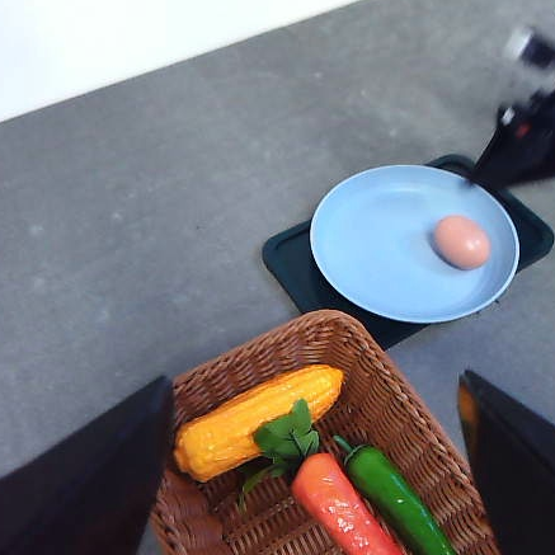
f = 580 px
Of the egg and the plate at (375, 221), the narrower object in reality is the egg.
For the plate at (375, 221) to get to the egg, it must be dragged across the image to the right.
